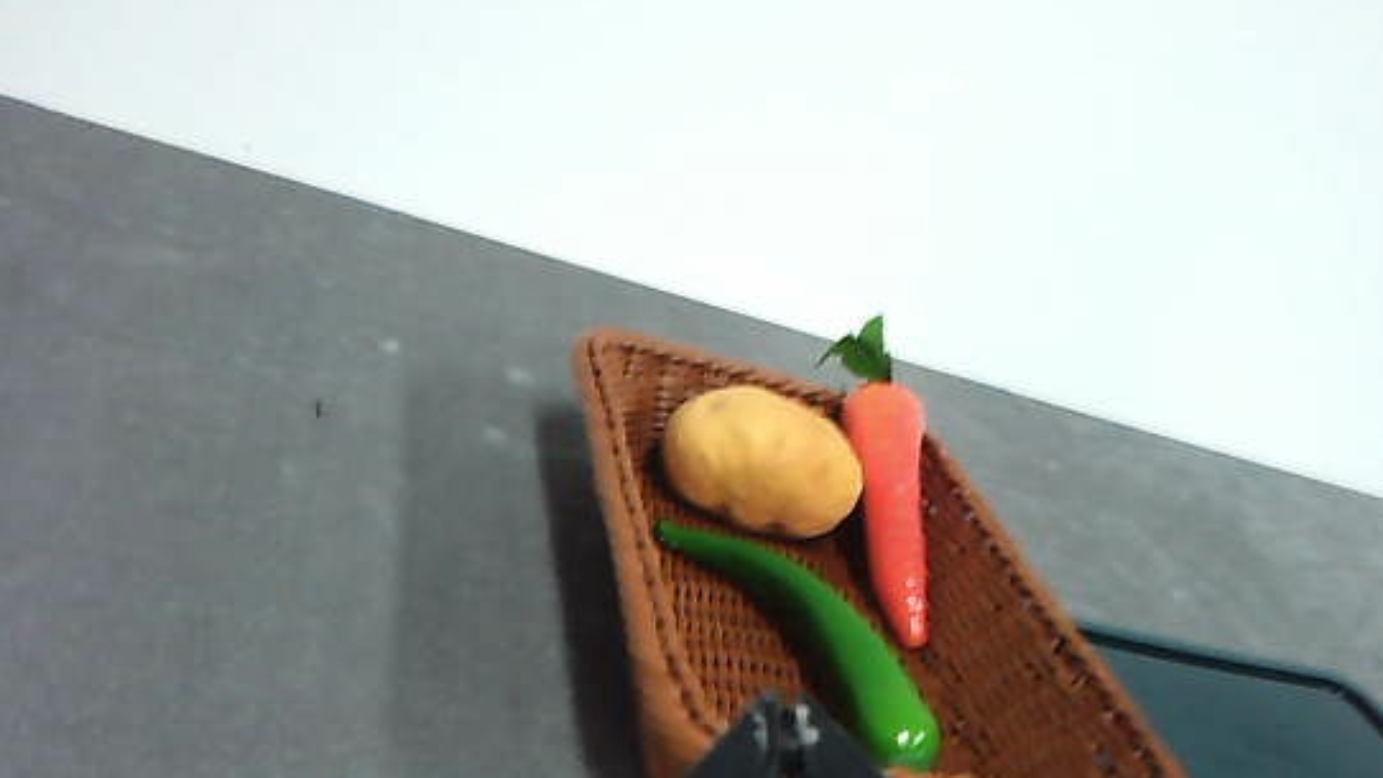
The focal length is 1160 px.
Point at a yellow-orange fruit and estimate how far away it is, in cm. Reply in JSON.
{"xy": [761, 457], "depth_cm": 49.7}
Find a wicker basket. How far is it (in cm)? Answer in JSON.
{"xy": [715, 654], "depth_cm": 43.6}
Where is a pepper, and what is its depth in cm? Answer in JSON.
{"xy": [805, 621], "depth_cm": 44.5}
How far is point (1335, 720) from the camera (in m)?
0.633
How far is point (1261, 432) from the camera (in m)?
1.027
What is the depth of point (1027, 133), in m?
0.809
